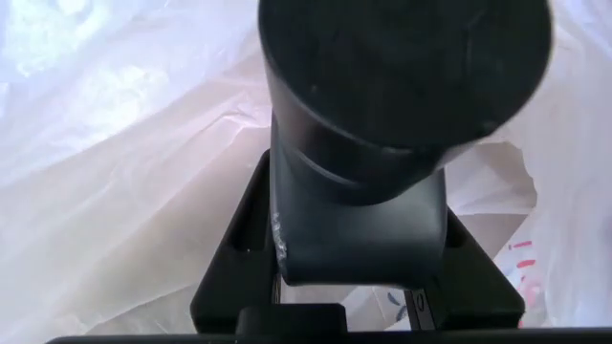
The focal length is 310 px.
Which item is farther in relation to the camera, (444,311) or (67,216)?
(67,216)

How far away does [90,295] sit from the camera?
0.562ft

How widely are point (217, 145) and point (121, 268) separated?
88 millimetres

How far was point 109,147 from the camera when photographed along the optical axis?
0.559ft

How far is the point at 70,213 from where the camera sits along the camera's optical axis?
0.544 feet

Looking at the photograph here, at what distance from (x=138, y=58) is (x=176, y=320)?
15.2 centimetres

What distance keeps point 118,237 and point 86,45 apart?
0.363 feet

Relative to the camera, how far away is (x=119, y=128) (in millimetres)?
171

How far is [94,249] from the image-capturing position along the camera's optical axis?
0.559 feet

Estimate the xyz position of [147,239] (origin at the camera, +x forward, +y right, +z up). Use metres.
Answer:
(0.177, -0.090, -0.039)

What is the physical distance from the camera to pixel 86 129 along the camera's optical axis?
0.168m

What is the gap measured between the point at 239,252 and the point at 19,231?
0.488ft

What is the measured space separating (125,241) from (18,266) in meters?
0.050

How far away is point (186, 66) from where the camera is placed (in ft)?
0.582

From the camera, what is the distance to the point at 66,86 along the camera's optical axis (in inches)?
6.66

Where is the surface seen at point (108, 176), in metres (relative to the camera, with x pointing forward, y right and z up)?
(0.171, -0.109, -0.003)

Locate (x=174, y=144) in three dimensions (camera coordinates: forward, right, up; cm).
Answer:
(18.0, -7.6, 1.5)

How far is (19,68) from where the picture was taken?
0.561ft

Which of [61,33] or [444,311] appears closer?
[444,311]

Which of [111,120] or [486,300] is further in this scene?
[111,120]

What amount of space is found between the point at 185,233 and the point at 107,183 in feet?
0.164
